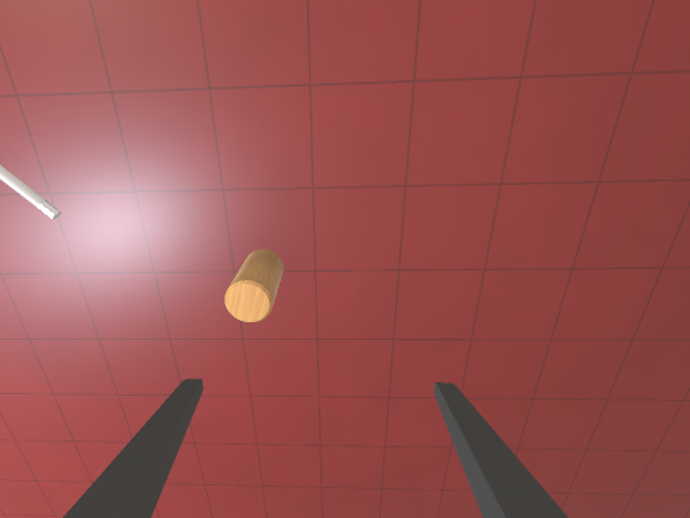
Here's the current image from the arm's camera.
Is the cylinder further left than the gripper is? Write 1 for yes and 0 for no.

1

Relative to the hand, does the point at 654,428 fall on the left or right? Answer in a sentence.

From the hand's current position, the point at 654,428 is to the right.

left/right distance from the fingertips to the point at 277,331
I need it in cm. A rough figure will do. Answer in a sentence.

The horizontal offset in the image from the tool tip to the point at 277,331 is 3 centimeters left.

I'd like the distance from the camera to the cylinder. I need it in cm. A rough figure will do. Answer in a sentence.

Measured from the camera, the cylinder is 16 centimeters away.

I need to know whether the point at 103,14 is less than 30 centimeters from the hand's fingertips. Write 1 for yes and 0 for no.

1

